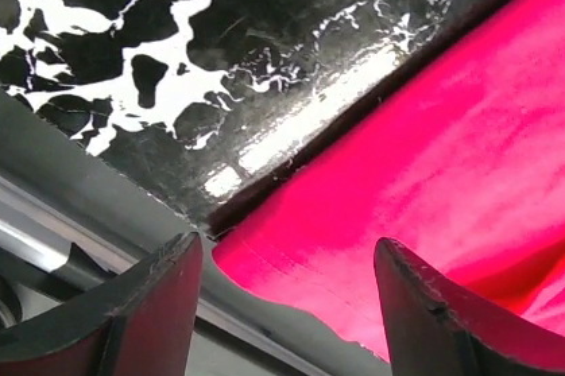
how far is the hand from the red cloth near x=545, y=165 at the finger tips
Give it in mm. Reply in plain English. The red cloth near x=545, y=165 lies roughly 117 millimeters from the fingertips.
